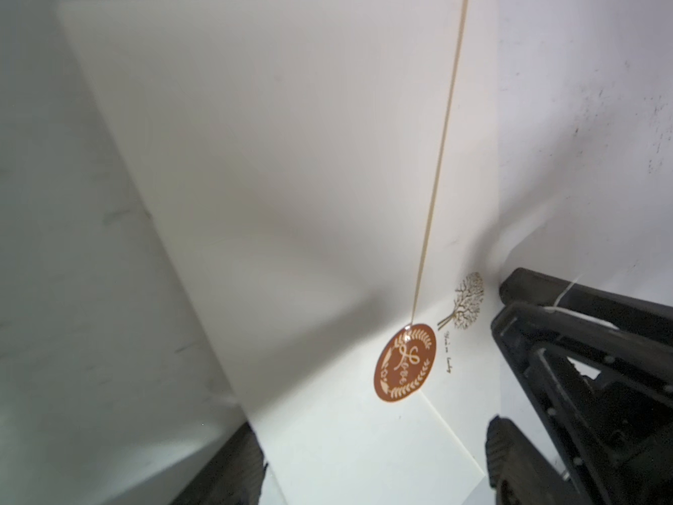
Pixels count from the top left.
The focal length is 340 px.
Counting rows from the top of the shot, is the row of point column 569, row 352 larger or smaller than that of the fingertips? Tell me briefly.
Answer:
The row number is smaller for point column 569, row 352.
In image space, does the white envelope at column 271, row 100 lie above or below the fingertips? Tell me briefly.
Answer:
In the photo, the white envelope at column 271, row 100 is above the fingertips.
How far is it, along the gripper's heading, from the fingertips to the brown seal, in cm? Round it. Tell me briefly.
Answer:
That'd be 3 centimeters.
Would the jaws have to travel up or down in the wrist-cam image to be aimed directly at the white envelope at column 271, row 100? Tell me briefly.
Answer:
Up in the wrist-cam view.
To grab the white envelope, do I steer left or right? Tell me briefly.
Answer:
I'd say left.
